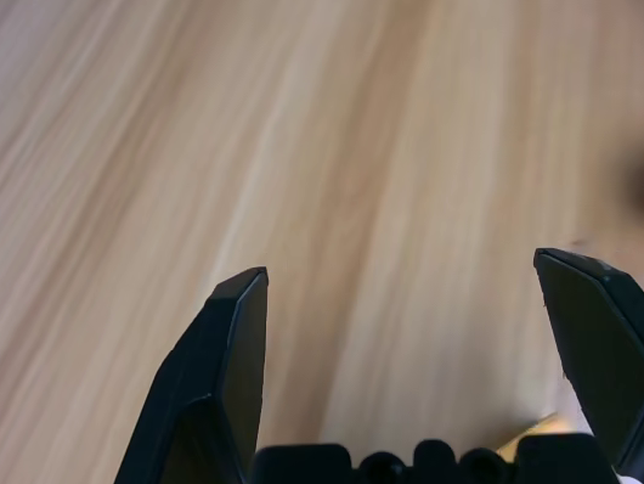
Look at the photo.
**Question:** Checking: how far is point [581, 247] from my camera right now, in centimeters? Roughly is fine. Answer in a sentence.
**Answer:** From where the picture was taken, point [581, 247] is about 22 centimeters away.

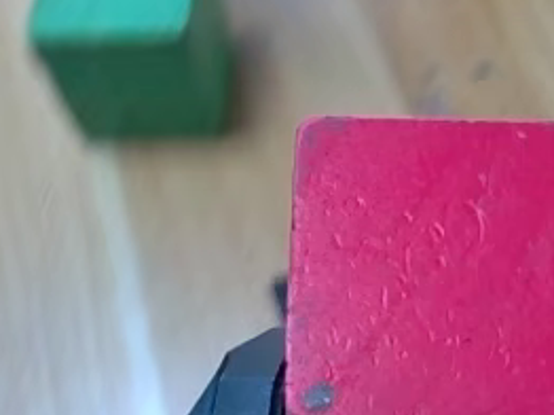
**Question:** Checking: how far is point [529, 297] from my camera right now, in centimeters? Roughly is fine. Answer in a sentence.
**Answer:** From where the picture was taken, point [529, 297] is about 10 centimeters away.

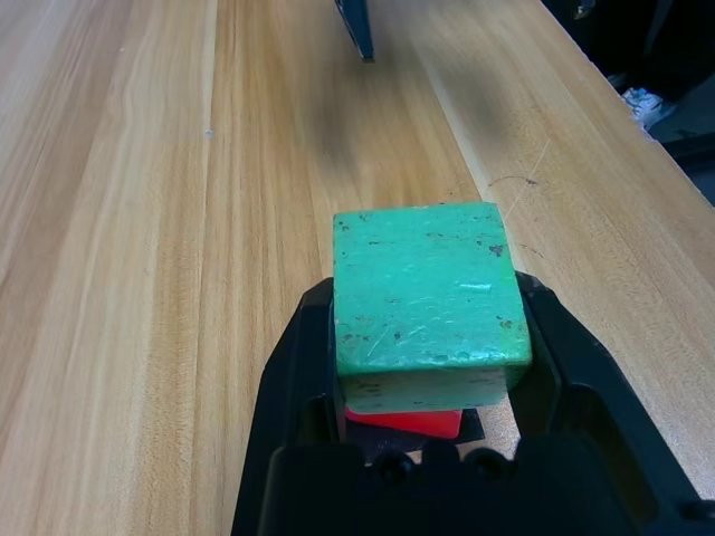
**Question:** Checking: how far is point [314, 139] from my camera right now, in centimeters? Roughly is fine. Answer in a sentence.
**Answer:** From where the picture was taken, point [314, 139] is about 25 centimeters away.

